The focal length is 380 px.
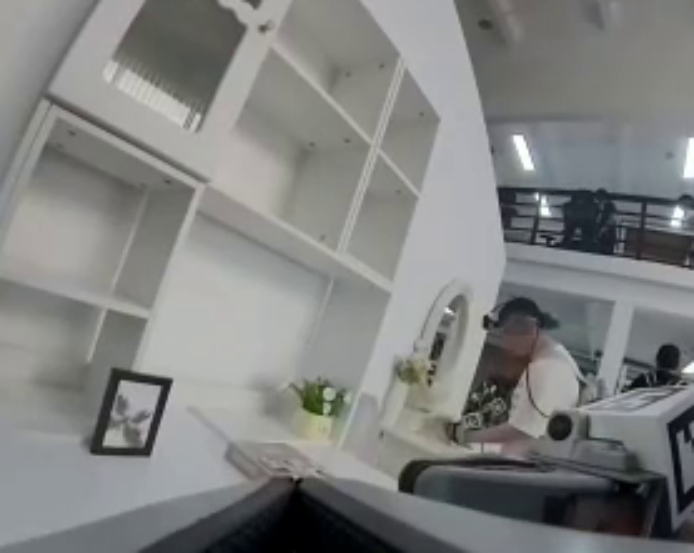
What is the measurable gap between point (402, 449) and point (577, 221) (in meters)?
4.16

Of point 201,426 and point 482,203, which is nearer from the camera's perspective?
point 201,426

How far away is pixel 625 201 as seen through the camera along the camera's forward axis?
419.4 centimetres

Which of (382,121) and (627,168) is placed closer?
(382,121)

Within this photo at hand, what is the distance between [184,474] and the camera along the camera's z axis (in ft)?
1.90

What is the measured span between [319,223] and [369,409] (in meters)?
0.94

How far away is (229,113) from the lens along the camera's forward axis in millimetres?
638

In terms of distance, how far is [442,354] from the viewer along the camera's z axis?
2.31 metres

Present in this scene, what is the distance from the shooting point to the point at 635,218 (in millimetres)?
4086

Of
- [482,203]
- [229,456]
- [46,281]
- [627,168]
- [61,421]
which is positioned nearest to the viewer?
[46,281]

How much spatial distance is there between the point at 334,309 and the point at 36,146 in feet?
3.19

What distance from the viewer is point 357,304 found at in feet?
4.00

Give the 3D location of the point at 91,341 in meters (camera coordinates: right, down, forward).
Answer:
(-0.573, 0.144, 0.727)

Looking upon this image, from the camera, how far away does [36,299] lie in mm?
625

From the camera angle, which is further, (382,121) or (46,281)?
(382,121)

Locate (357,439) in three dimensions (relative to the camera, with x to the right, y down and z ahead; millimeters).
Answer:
(54, 697, 1538)

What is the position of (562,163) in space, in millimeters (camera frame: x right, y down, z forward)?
(3208, -1675, 5246)

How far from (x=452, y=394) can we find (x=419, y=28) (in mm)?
2064

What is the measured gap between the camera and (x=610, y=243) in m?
4.18

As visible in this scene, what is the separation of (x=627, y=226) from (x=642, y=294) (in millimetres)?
909

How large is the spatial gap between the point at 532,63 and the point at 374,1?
4.63 metres

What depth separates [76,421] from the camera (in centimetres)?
56.9

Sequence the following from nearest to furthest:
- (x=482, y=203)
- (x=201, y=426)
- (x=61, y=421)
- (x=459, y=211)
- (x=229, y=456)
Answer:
(x=61, y=421) → (x=229, y=456) → (x=201, y=426) → (x=459, y=211) → (x=482, y=203)
